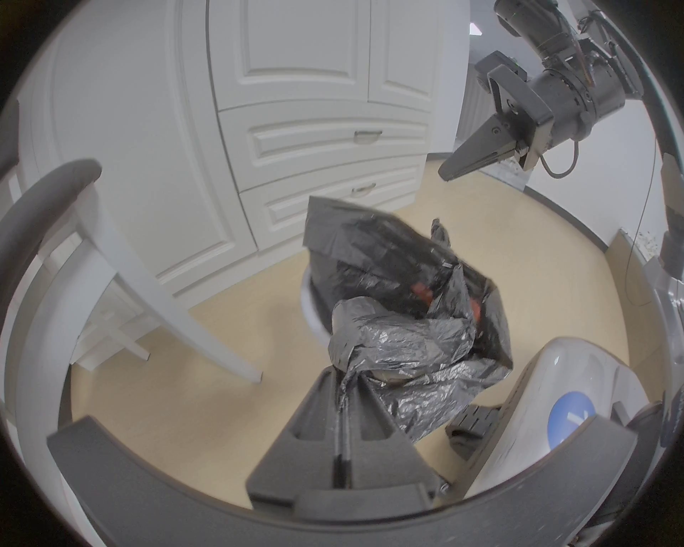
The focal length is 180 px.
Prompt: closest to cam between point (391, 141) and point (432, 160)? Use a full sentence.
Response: The nearer to the camera, of point (391, 141) and point (432, 160), is point (391, 141).

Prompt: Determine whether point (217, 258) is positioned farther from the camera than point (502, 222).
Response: no

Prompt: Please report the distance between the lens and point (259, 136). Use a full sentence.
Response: From where the picture was taken, point (259, 136) is about 319 mm away.

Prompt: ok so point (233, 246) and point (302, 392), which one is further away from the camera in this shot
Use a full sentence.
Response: Between point (302, 392) and point (233, 246), the one that lies farther from the camera is point (233, 246).

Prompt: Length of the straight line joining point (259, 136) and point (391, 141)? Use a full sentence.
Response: In the real scene, point (259, 136) and point (391, 141) are separated by 441 mm, point to point.

